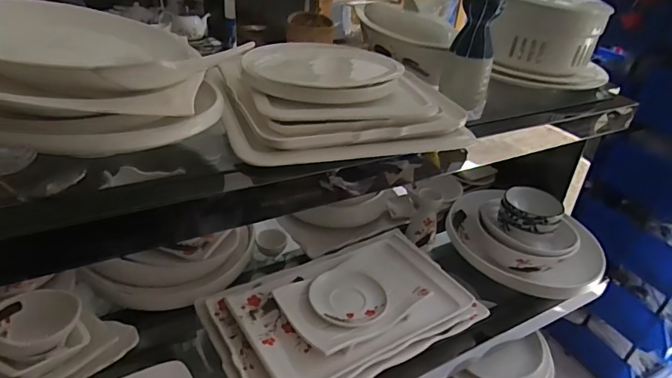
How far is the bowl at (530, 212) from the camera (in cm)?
90.0
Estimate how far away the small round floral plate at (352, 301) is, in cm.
72.5
